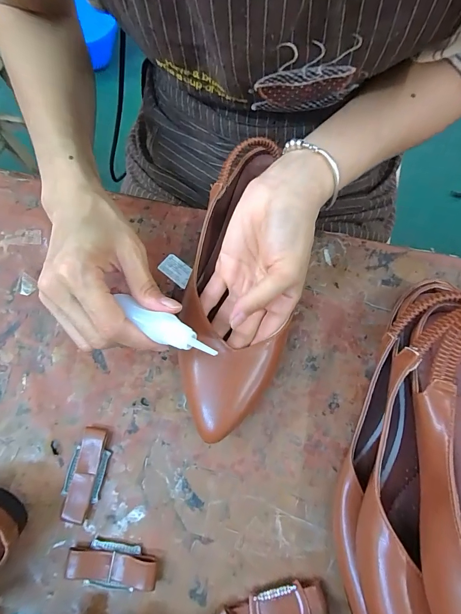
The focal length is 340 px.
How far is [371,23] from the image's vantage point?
0.657ft

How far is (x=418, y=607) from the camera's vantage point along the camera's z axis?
184 millimetres

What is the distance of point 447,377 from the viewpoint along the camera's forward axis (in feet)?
0.668

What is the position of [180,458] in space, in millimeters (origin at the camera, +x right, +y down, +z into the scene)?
(-40, 121, 269)

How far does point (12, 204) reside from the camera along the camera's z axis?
1.123ft

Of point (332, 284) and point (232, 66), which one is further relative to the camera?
point (332, 284)

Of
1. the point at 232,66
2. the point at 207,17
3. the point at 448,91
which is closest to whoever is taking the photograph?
the point at 207,17

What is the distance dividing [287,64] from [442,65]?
125 mm

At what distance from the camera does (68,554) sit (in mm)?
250

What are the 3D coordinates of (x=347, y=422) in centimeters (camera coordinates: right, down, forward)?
(9.5, 9.4, 27.4)

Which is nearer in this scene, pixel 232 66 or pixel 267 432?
pixel 232 66

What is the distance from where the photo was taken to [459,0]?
0.627ft

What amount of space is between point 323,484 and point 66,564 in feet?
0.661

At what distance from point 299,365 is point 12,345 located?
255 millimetres

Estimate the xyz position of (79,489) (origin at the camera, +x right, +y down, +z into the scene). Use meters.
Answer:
(-0.116, 0.140, 0.259)

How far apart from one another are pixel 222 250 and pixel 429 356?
0.162 meters

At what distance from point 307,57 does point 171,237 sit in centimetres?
18.0

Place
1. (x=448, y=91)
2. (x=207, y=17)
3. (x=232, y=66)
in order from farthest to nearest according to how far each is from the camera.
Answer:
(x=448, y=91)
(x=232, y=66)
(x=207, y=17)

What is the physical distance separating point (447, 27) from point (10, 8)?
0.330m

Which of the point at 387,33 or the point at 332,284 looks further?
the point at 332,284

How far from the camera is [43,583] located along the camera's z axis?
0.249 metres

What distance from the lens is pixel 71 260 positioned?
0.203 metres

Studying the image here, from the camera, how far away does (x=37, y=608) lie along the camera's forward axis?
0.246 m
